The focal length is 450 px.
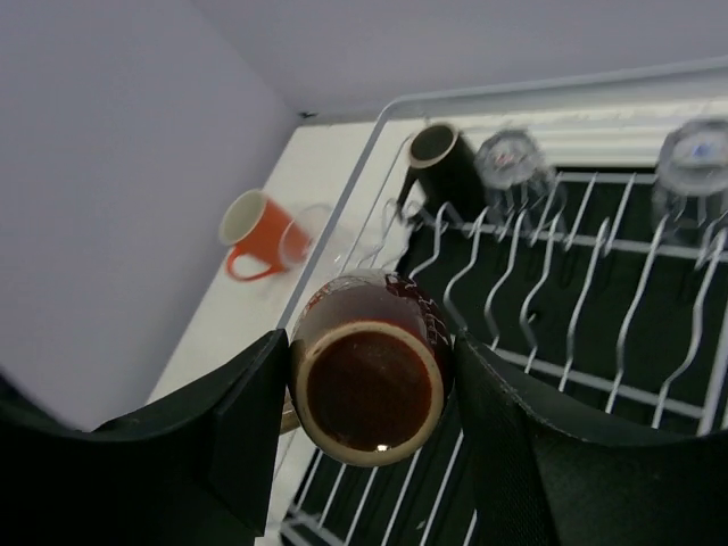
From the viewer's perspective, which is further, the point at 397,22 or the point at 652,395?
the point at 397,22

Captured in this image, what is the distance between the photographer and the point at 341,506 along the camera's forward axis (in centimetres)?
40.1

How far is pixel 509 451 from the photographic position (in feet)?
0.28

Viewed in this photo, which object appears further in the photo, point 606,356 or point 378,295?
point 606,356

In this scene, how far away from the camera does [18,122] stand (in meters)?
0.55

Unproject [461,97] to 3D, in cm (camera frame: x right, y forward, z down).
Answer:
(11.7, 58.9, -24.2)

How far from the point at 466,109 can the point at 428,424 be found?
0.55 metres

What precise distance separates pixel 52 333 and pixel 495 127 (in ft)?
2.17

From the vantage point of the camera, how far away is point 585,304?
1.196ft

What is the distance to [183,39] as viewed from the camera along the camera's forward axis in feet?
2.22

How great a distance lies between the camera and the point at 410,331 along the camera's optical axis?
11.9 cm

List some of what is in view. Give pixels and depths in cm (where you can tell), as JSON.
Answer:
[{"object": "clear tumbler", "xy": [314, 233]}, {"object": "brown cup", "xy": [370, 380], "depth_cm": 12.2}]

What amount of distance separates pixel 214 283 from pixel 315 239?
212 mm

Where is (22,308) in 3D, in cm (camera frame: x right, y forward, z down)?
(-47.0, 59.1, 3.8)

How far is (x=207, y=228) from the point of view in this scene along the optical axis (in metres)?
0.76

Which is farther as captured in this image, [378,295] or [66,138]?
[66,138]

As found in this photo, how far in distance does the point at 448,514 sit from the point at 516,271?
8.55 inches

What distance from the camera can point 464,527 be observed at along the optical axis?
0.34 m
